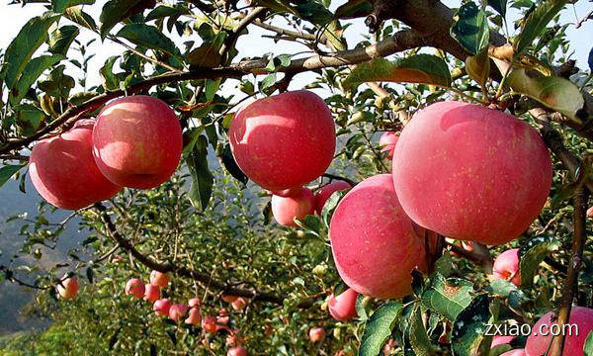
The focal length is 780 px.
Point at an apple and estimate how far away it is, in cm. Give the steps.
Position in the image: (471, 172)
Endpoints: (396, 148), (547, 196)
Size in pixels = sqrt((547 - 396)^2 + (196 - 148)^2) = 158 px
Actual size: about 9.3 cm
Distance = focal length * actual size / size in pixels = 780 * 9.3 / 158 = 45.9 cm
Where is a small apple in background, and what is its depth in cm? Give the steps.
Position in the image: (284, 139)
Endpoints: (233, 155), (334, 124)
Size in pixels = sqrt((334 - 233)^2 + (155 - 124)^2) = 106 px
Actual size: about 8.2 cm
Distance = focal length * actual size / size in pixels = 780 * 8.2 / 106 = 60.3 cm
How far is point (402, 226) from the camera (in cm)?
54.3
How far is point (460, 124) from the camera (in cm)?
45.4
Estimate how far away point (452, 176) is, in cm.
45.6
